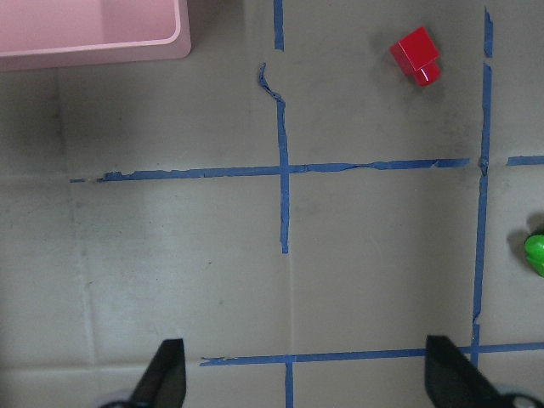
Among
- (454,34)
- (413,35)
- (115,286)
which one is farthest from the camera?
(115,286)

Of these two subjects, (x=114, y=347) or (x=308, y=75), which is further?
(x=114, y=347)

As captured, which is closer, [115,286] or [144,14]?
[144,14]

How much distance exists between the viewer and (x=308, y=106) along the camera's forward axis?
0.454 m

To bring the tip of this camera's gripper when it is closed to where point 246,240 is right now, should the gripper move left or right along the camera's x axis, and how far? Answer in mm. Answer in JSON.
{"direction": "left", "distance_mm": 45}

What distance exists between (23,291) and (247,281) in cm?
27.5

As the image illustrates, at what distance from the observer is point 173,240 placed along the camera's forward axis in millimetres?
476

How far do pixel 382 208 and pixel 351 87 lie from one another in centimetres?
14.7

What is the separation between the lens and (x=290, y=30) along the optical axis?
0.440 metres

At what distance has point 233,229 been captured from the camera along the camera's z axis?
47.5cm

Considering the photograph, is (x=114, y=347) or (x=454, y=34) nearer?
(x=454, y=34)

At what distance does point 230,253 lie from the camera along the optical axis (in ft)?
1.574

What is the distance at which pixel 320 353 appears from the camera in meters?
0.503

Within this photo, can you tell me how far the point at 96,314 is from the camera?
19.24 inches

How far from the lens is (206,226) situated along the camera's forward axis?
0.474 meters

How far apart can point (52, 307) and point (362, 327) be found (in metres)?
0.386

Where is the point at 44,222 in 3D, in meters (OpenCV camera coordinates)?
(-0.273, 0.022, 0.469)

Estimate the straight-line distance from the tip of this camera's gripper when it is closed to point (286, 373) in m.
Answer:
0.381

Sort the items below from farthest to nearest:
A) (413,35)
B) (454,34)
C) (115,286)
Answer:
1. (115,286)
2. (454,34)
3. (413,35)

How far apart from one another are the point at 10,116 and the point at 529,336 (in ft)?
2.259

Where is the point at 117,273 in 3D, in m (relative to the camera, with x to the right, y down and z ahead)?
(-0.190, 0.084, 0.481)

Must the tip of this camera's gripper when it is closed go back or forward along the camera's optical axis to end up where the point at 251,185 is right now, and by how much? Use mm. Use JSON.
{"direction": "forward", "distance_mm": 307}

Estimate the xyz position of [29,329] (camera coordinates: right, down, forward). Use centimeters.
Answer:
(-30.5, 15.6, 49.0)

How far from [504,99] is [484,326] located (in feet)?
0.923

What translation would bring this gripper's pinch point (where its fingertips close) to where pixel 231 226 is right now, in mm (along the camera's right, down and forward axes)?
(-62, -31, 314)

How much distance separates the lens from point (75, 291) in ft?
1.586

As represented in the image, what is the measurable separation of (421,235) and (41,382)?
514mm
